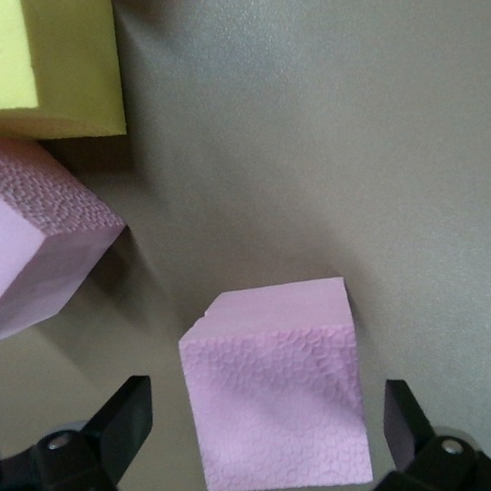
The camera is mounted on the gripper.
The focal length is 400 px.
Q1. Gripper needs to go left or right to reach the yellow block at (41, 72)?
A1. left

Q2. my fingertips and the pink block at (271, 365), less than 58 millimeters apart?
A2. Yes

